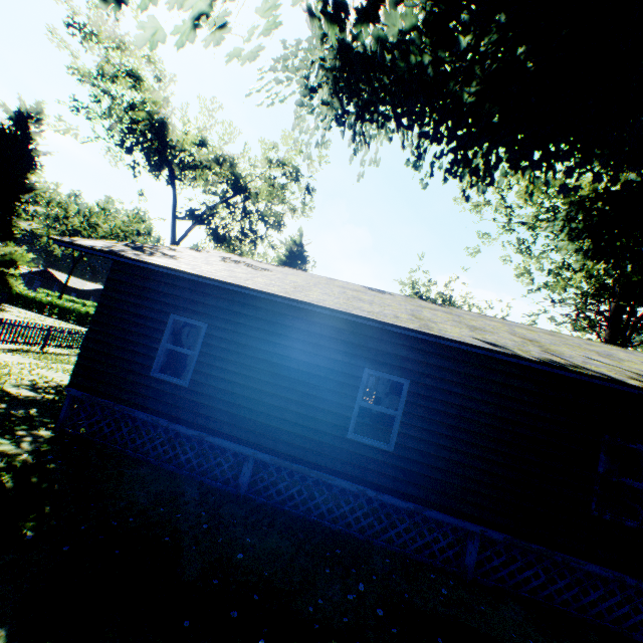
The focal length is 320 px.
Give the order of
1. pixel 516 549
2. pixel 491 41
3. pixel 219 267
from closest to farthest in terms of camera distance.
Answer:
1. pixel 491 41
2. pixel 516 549
3. pixel 219 267

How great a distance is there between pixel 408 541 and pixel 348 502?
2.01 meters

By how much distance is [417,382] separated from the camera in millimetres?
7180

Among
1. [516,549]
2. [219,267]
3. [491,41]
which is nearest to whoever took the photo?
[491,41]

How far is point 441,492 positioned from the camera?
6.78 meters

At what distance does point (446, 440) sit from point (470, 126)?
793 centimetres

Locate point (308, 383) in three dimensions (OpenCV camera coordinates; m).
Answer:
(-0.29, 1.43, 7.46)

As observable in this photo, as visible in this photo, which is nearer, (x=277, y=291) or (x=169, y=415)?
(x=277, y=291)

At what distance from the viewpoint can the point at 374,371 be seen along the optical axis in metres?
7.31

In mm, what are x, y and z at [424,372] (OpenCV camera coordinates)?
(2305, 1136, 7195)

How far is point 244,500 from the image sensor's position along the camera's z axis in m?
7.02

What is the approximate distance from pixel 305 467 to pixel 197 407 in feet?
9.60

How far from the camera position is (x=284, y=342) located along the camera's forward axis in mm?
7676

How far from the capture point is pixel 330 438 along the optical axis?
23.7 feet

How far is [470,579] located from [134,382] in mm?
8612

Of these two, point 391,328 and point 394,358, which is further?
point 394,358

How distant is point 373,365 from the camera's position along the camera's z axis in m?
7.35

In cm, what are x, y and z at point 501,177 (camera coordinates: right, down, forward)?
(608, -486, 1084)

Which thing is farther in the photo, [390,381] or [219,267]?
[390,381]

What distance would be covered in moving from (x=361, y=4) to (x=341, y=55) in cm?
351

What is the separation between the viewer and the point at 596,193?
859 cm

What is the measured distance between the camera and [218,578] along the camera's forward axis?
4621 mm

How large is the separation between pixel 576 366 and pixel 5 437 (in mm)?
11748
